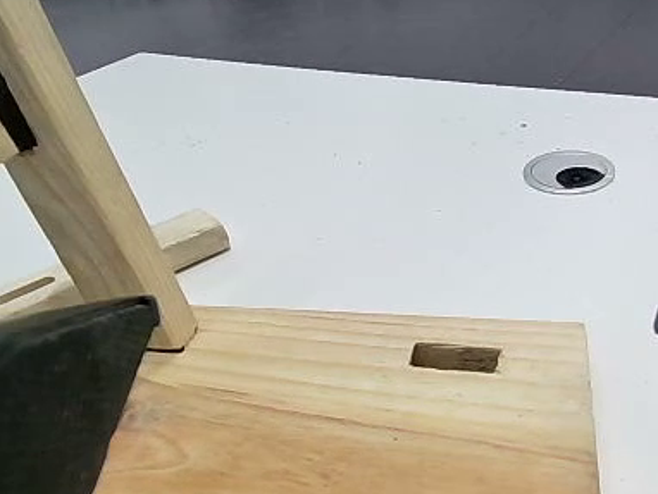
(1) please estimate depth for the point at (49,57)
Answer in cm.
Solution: 19.9
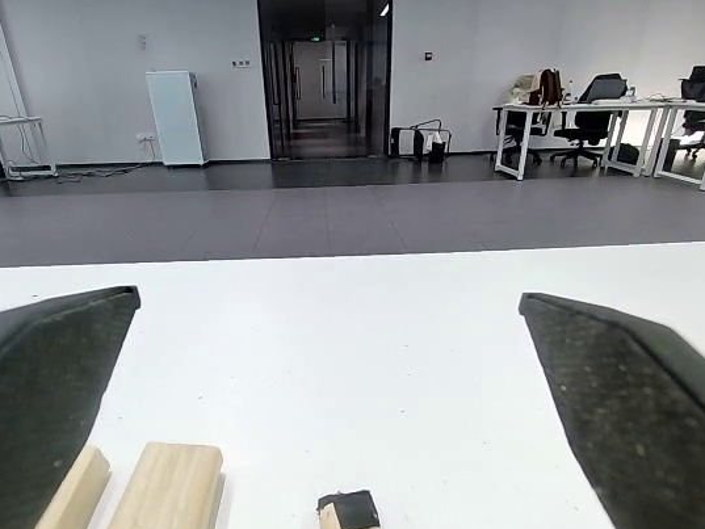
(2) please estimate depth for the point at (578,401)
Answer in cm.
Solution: 7.7
